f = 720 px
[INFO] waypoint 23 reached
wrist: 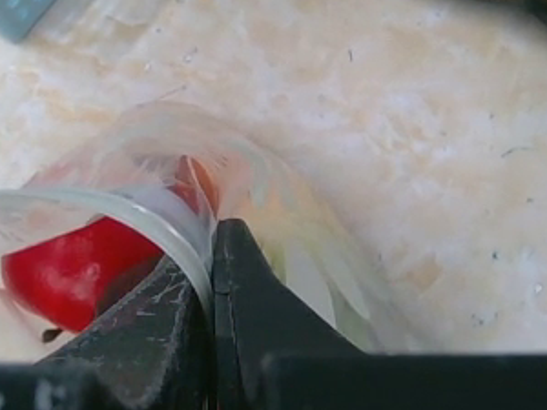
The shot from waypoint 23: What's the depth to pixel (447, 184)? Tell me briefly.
Pixel (447, 184) lies at roughly 38.5 centimetres from the camera.
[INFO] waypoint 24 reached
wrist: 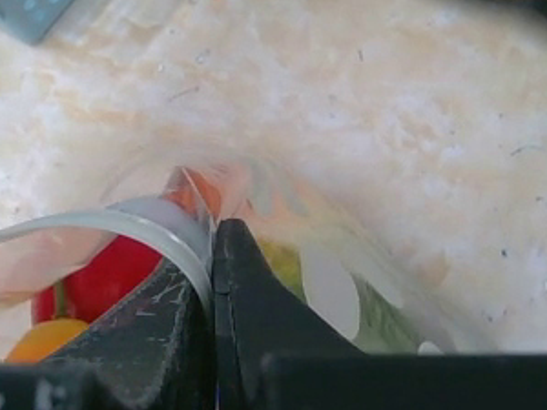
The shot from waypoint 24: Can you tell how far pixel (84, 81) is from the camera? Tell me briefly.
The distance between the lens and pixel (84, 81) is 40.9 centimetres.
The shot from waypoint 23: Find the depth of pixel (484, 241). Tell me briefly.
The camera sees pixel (484, 241) at a depth of 37.9 centimetres.
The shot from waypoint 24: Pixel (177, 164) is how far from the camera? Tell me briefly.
Pixel (177, 164) lies at roughly 39.3 centimetres from the camera.
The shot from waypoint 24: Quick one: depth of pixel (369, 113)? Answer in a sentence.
The distance from the camera to pixel (369, 113) comes out to 39.8 centimetres.
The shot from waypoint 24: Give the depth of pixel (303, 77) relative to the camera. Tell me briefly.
The depth of pixel (303, 77) is 40.4 centimetres.
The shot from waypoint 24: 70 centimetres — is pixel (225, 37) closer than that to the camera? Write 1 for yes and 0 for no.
1
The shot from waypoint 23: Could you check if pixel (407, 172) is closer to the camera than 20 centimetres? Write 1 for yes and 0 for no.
0
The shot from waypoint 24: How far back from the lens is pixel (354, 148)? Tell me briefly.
The camera is separated from pixel (354, 148) by 39.5 centimetres.
